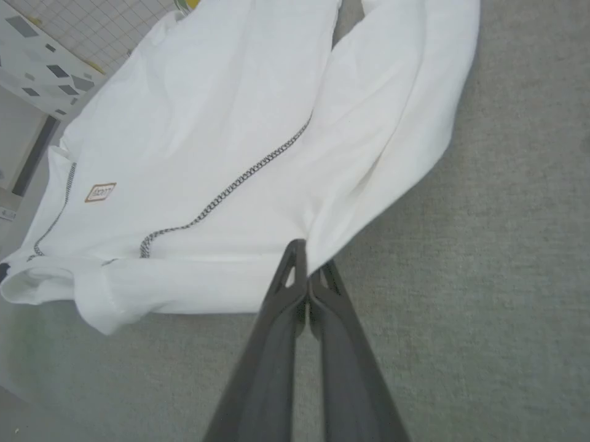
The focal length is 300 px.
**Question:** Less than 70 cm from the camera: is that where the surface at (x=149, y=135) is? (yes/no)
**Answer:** yes

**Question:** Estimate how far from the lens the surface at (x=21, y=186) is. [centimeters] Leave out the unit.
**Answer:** 175

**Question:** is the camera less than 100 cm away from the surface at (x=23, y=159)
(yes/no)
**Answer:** no

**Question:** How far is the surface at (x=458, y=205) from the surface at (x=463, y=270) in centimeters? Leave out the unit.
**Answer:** 3

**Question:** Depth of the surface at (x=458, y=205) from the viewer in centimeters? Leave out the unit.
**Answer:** 14

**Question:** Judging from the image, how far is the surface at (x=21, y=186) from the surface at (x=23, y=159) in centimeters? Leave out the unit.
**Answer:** 17

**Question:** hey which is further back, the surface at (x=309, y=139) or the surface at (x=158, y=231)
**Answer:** surface at (x=158, y=231)

